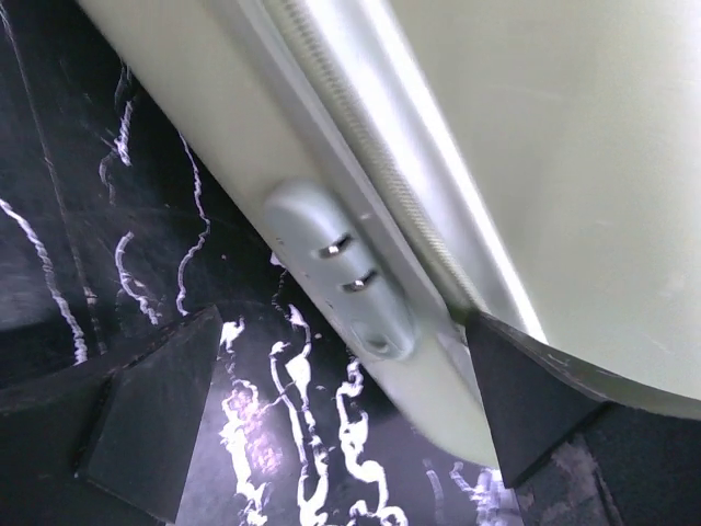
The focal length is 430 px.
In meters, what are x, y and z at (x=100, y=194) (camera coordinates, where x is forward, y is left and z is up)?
(0.173, 0.103, 0.030)

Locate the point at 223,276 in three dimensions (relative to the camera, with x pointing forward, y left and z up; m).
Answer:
(0.209, 0.063, -0.005)

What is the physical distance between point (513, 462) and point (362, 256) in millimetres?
75

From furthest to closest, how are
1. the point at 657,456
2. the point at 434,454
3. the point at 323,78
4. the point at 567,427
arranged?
the point at 434,454
the point at 323,78
the point at 567,427
the point at 657,456

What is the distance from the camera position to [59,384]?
0.259 feet

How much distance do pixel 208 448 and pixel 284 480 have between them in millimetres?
49

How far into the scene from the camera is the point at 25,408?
2.43 inches

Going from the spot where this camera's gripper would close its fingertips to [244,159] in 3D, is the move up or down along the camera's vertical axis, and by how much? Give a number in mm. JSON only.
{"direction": "up", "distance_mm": 55}

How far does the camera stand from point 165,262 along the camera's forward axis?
7.46 inches

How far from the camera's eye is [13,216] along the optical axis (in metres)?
0.152

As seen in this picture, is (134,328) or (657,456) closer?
(657,456)

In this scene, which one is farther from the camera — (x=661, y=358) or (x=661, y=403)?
(x=661, y=358)

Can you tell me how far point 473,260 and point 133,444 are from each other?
0.339 ft

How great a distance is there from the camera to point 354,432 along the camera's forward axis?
26.0cm

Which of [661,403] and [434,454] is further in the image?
[434,454]

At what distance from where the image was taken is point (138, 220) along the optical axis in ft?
0.599

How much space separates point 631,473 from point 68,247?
0.611 ft

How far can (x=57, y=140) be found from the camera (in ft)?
0.538

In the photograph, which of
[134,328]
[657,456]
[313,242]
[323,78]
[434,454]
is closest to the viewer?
[657,456]

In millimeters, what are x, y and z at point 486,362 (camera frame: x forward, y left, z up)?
(132, -42, -30)

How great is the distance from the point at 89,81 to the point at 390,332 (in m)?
0.159

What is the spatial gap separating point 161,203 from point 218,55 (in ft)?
0.295

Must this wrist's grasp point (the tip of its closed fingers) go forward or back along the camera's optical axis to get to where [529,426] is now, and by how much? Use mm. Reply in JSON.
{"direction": "back", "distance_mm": 47}

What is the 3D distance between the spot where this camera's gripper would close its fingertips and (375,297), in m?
0.013

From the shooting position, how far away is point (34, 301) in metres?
0.155

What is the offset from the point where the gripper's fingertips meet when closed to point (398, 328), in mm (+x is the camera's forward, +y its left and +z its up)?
(7, -19, -3)

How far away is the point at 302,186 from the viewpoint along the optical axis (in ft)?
0.447
